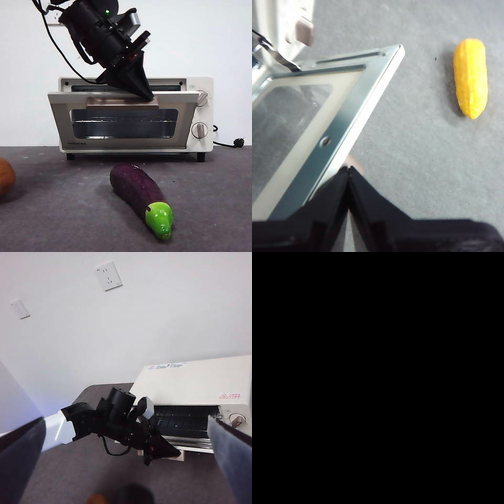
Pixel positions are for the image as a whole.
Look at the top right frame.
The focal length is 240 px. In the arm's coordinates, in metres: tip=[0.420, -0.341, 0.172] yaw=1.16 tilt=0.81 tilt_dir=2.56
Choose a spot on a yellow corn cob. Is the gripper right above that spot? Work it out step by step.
Yellow corn cob: pixel (471, 77)
Spot straight below the gripper: (324, 212)
Error right in the image ≈ 0.204 m
Error up in the image ≈ 0.185 m
Image right, in the arm's axes = (cos(yaw), sin(yaw)) = (cos(1.16), sin(1.16)) = (0.399, 0.917)
Image up, in the arm's axes = (-sin(yaw), cos(yaw)) = (-0.917, 0.399)
Move = error right × image right + error up × image up = 0.204 × (0.399, 0.917) + 0.185 × (-0.917, 0.399) = (-0.088, 0.261) m
Goal = tip + move = (0.420, -0.341) + (-0.088, 0.261) = (0.332, -0.080) m
Distance to move = √((-0.088)² + 0.261²) = 0.275 m
Lined up (within 0.02 m)? 0.275 ≥ 0.02, so no
